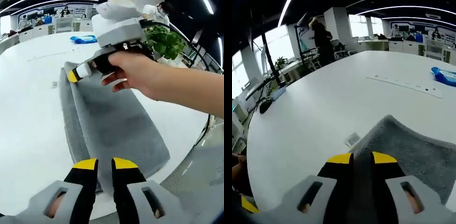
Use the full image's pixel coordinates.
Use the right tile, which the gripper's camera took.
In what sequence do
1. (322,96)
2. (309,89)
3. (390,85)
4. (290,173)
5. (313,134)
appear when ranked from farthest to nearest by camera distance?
(309,89)
(322,96)
(390,85)
(313,134)
(290,173)

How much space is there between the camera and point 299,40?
1352 mm

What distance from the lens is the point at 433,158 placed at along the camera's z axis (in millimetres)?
101

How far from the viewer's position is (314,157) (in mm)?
176

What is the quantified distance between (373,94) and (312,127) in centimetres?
19.2

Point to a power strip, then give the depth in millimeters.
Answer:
(406,85), 278 millimeters

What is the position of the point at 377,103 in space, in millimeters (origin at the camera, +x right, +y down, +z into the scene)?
(86, -23, 249)

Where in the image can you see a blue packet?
(448, 77)

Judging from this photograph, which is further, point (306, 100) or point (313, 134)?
point (306, 100)

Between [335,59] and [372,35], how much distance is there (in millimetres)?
3916

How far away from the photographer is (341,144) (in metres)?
0.186

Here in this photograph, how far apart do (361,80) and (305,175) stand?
357 millimetres

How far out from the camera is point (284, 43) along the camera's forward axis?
2.889 metres

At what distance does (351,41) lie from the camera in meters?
2.091

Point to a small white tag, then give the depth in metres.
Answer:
(352, 138), 0.189 metres

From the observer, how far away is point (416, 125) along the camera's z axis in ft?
0.546

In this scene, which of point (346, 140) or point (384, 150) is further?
point (346, 140)

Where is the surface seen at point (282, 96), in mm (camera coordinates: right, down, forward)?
(-335, -76, 473)

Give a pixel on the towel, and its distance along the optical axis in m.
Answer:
(416, 150), 0.124 m

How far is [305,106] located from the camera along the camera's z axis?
330 millimetres

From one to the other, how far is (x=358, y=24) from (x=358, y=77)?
5440mm
